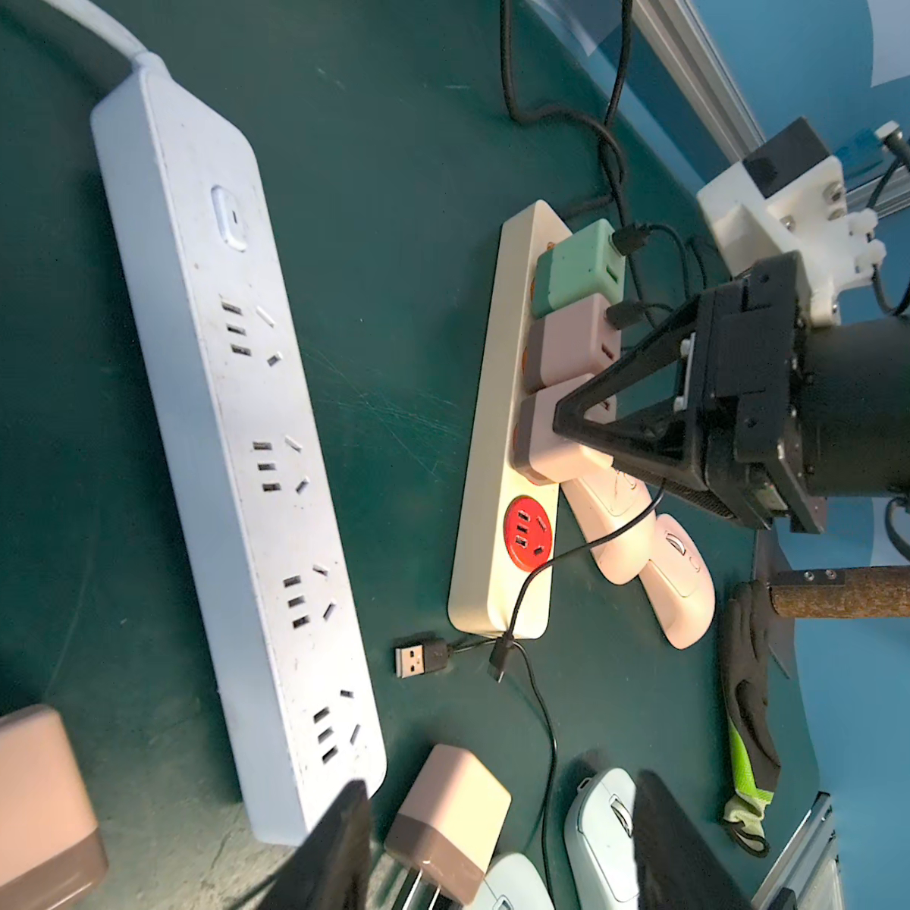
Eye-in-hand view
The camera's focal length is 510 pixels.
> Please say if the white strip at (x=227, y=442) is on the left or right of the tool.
left
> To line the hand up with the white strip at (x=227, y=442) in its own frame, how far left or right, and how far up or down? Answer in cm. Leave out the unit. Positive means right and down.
[-8.2, -3.2]
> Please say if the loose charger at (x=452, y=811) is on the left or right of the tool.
left
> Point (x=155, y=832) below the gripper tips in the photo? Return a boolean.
true
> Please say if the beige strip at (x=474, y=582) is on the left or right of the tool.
left
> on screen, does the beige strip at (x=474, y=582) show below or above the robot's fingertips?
above
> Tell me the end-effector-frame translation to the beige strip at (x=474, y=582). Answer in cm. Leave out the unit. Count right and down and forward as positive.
[-1.4, 5.9, 13.8]
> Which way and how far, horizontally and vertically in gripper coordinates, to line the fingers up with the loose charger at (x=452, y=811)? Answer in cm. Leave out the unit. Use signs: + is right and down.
[-2.0, 11.2]
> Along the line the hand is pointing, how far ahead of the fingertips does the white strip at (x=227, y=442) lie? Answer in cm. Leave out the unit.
8.0
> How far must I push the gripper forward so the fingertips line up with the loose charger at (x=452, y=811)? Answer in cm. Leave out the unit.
6.7
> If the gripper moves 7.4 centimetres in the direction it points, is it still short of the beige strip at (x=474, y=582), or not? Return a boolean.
true
